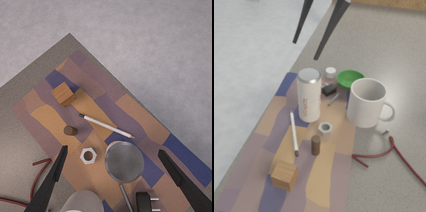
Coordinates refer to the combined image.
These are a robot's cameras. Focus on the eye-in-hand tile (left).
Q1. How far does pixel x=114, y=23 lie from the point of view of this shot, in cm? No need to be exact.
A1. About 114cm.

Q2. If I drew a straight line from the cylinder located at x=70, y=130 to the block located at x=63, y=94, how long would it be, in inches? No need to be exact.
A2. About 3in.

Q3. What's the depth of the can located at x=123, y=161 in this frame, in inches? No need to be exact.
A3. About 7in.

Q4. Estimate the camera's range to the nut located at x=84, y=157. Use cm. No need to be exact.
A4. About 30cm.

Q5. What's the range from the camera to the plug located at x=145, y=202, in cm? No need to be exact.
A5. About 28cm.

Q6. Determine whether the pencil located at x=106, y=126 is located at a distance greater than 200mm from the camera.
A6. Yes.

